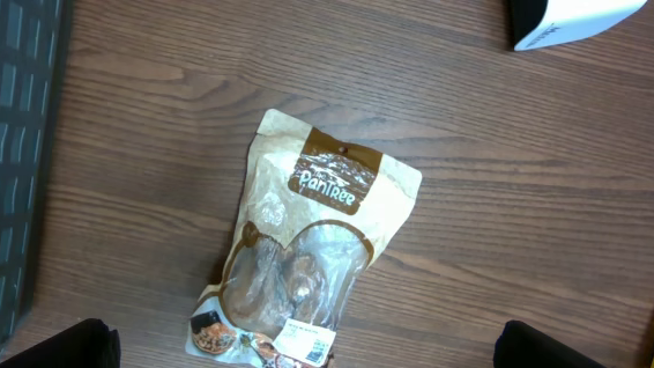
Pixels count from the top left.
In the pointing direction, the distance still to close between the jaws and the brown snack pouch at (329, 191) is 23.5cm.
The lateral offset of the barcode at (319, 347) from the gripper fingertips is 2.3cm to the right.
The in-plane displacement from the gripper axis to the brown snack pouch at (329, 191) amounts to 3.2cm to the right and 6.0cm down.
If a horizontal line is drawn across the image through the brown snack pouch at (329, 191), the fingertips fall below it.
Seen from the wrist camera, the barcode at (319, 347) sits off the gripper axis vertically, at 18.3cm down.
